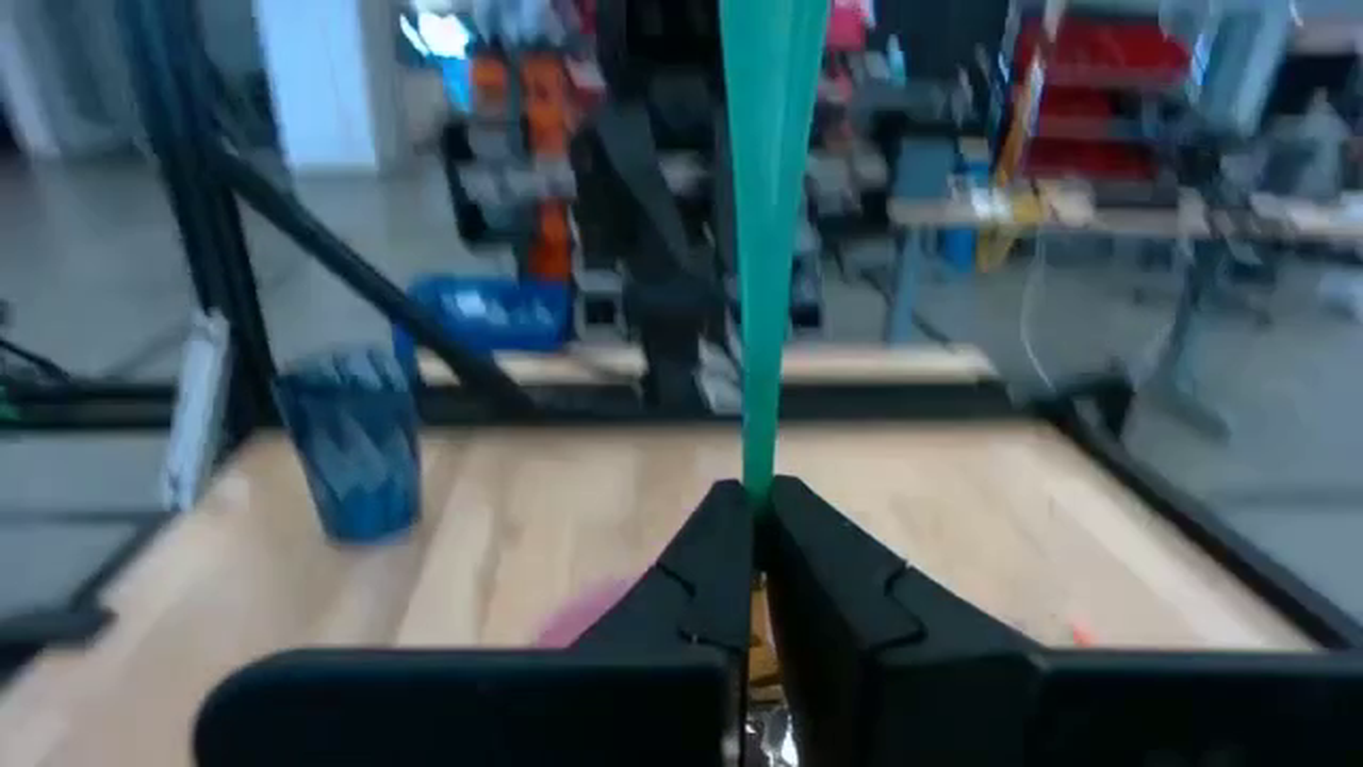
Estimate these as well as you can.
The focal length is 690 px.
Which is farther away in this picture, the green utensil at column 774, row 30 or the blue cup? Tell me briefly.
That's the blue cup.
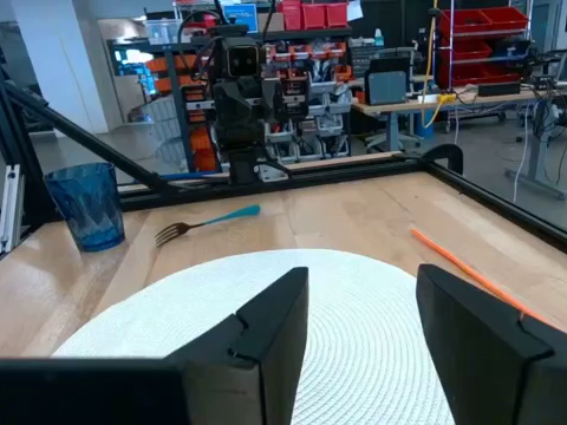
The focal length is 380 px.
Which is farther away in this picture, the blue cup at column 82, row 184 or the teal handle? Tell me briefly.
That's the teal handle.
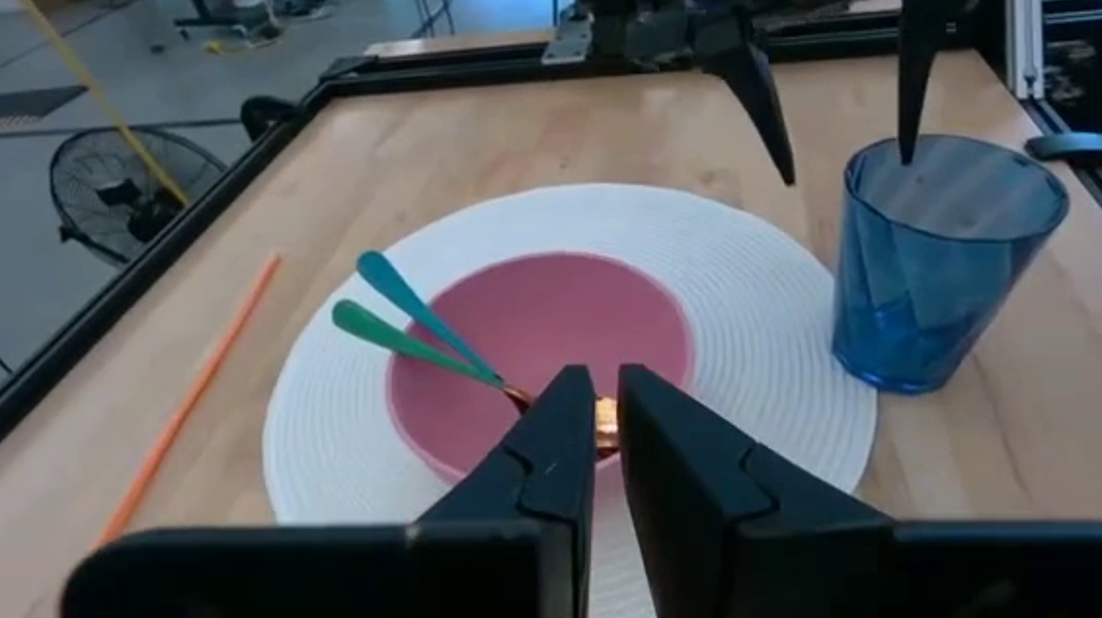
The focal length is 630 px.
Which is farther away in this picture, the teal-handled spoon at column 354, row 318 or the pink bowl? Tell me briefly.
That's the pink bowl.
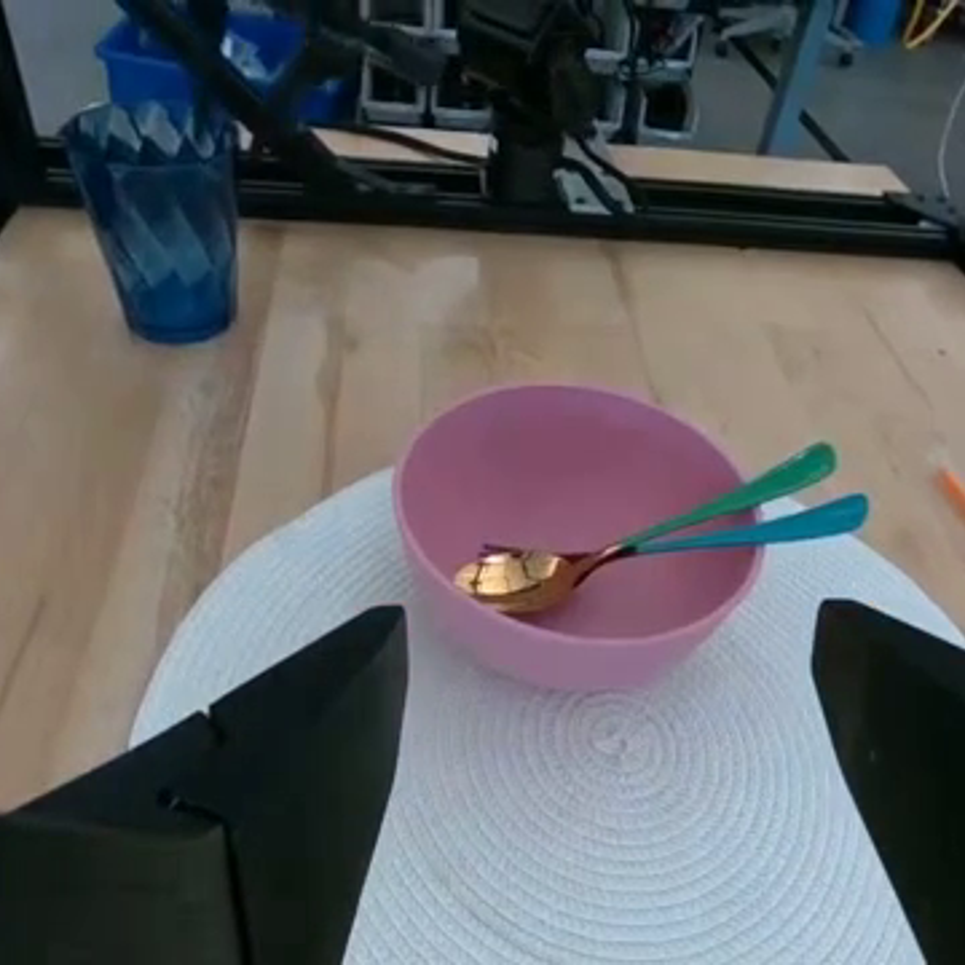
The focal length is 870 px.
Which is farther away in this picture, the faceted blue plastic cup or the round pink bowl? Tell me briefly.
That's the faceted blue plastic cup.
